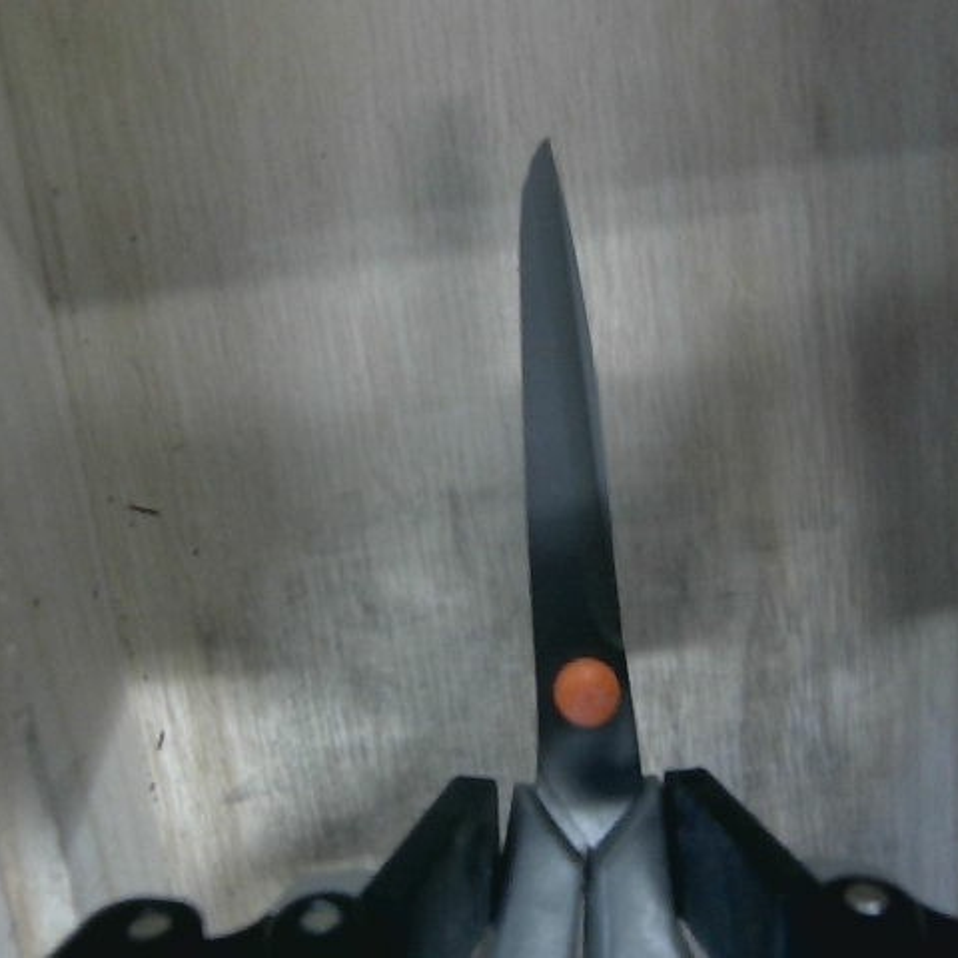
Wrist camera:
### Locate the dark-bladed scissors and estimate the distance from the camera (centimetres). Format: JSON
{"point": [563, 517], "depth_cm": 13.6}

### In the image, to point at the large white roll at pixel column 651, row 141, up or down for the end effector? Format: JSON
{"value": null}

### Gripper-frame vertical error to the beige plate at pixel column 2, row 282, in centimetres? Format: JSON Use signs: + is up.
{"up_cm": null}

